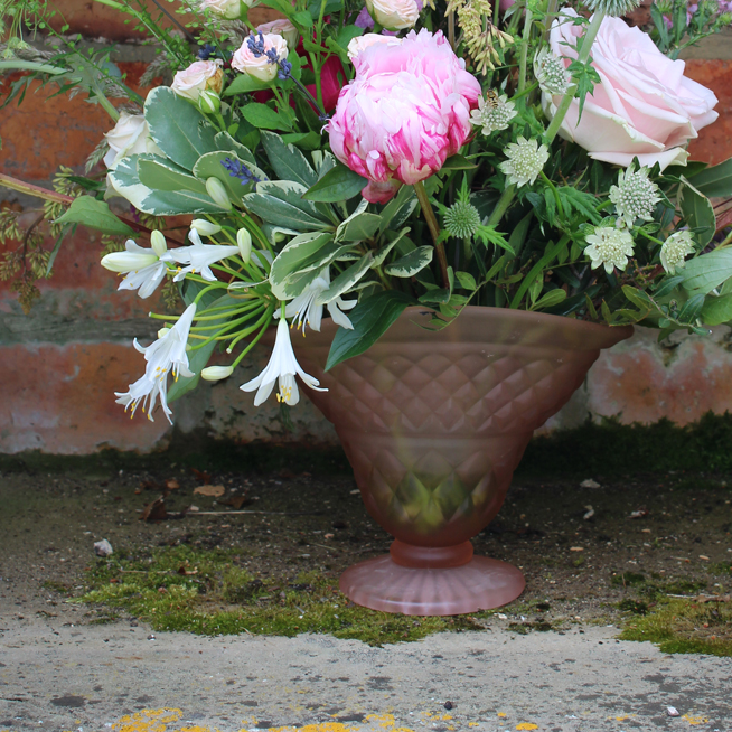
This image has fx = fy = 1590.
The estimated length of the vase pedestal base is 9.5cm.
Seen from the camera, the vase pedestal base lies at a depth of 82.2cm.
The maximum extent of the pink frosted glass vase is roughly 16.3cm.
